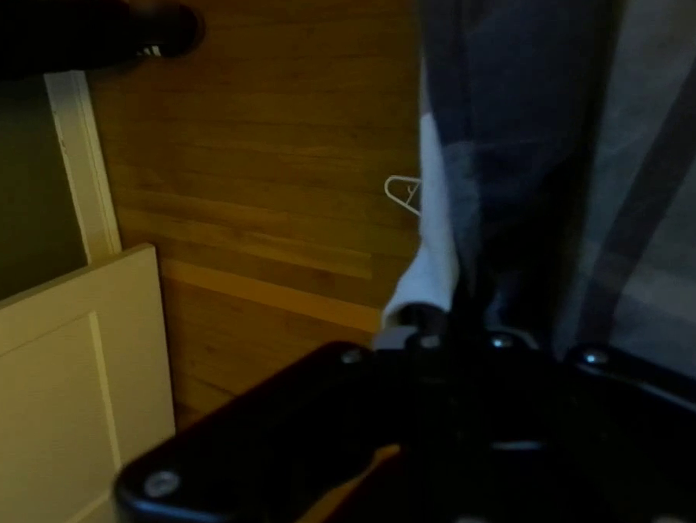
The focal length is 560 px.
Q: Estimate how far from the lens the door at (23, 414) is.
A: 140.9 cm from the camera.
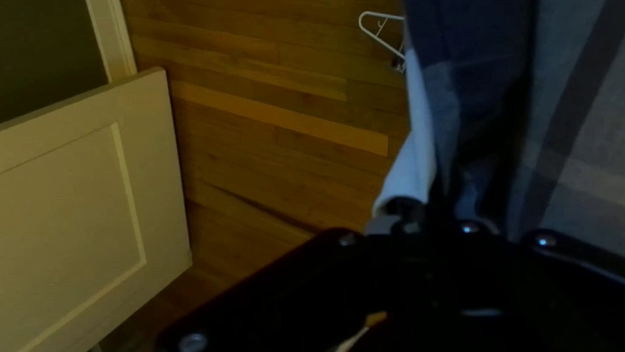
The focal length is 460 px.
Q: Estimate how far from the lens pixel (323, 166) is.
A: 141.2 cm from the camera.
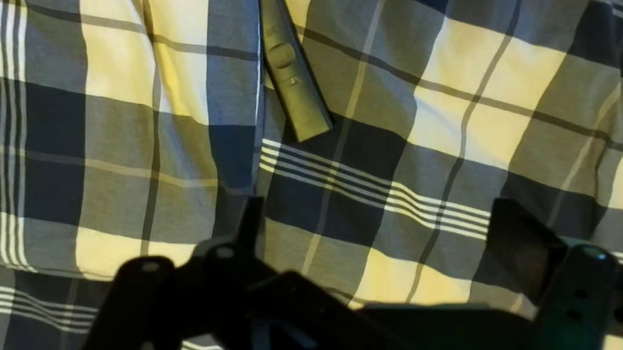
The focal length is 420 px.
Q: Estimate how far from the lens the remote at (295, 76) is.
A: 48.8 cm from the camera.
